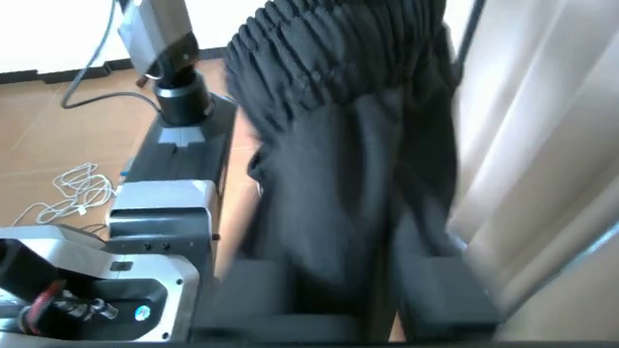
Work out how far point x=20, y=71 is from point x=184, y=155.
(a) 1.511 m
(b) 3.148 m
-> b
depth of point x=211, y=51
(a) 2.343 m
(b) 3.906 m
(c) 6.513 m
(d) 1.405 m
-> a
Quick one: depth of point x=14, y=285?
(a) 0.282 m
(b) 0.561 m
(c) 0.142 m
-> a
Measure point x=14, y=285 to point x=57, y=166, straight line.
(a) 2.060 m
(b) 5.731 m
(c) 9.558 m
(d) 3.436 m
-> a
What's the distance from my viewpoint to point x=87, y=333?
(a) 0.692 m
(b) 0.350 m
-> b
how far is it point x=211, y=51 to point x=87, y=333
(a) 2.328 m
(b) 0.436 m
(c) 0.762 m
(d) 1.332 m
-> a
